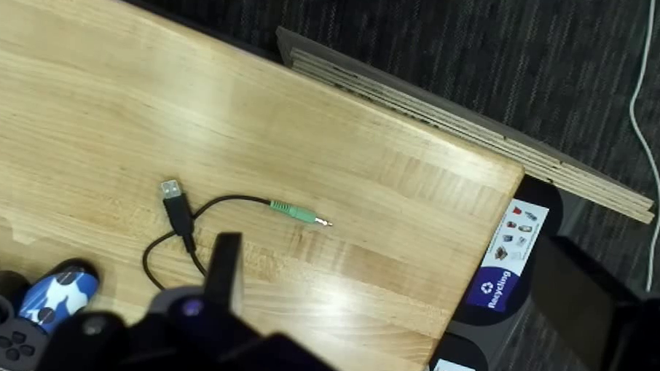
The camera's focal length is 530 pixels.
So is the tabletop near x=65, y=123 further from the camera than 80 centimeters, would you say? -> No
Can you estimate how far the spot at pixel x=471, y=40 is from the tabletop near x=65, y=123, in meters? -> 1.198
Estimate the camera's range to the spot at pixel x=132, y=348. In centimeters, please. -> 10.5
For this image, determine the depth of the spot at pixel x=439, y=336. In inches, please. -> 17.5
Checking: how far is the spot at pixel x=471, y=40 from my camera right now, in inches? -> 54.4
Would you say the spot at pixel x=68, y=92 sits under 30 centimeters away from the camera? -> No
